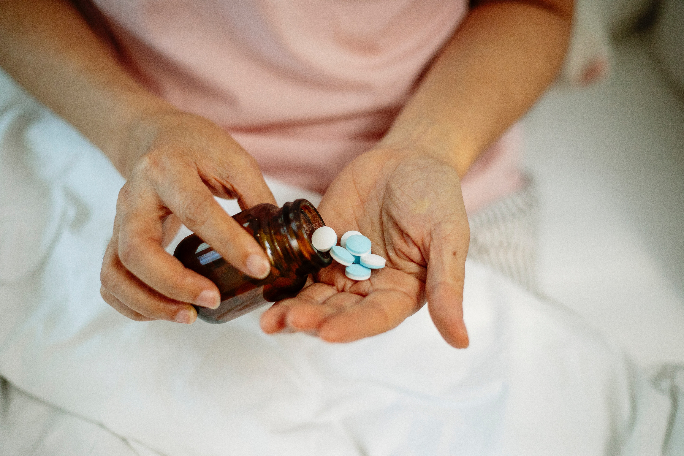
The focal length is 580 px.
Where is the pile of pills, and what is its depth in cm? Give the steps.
Location: (349, 251)
Edges: (314, 231), (379, 269)
Span in pixels = sqrt((379 - 314)^2 + (269 - 231)^2) = 75 px
Real span ≈ 4.0 cm
Distance from the camera = focal length * real span / span in pixels = 580 * 4.0 / 75 = 30.9 cm
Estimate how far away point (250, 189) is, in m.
0.32
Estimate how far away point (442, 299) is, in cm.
26.4
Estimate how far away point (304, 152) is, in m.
0.42
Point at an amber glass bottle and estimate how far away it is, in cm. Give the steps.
Location: (279, 250)
Edges: (195, 306), (323, 223)
Span in pixels = sqrt((323 - 195)^2 + (306 - 223)^2) = 153 px
Real span ≈ 7.6 cm
Distance from the camera = focal length * real span / span in pixels = 580 * 7.6 / 153 = 28.8 cm
